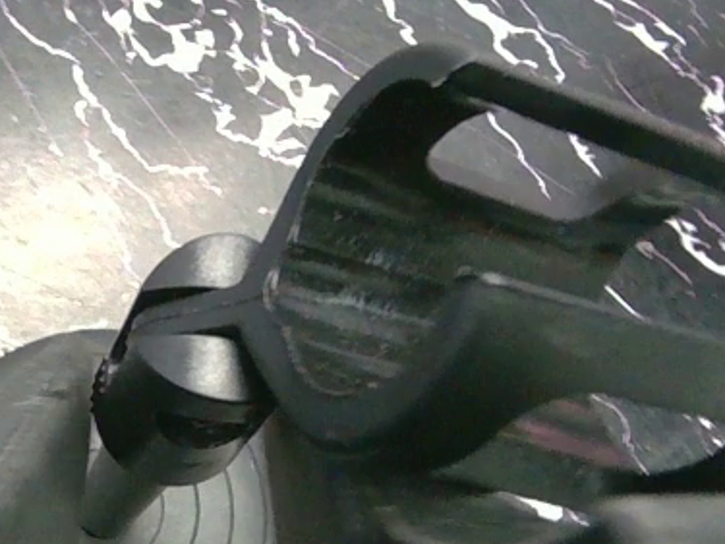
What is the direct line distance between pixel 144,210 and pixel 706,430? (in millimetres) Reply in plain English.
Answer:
About 207 millimeters.
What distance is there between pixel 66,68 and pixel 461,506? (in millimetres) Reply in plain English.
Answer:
About 267 millimeters apart.
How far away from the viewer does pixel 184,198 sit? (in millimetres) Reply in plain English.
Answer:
Roughly 289 millimeters from the viewpoint.
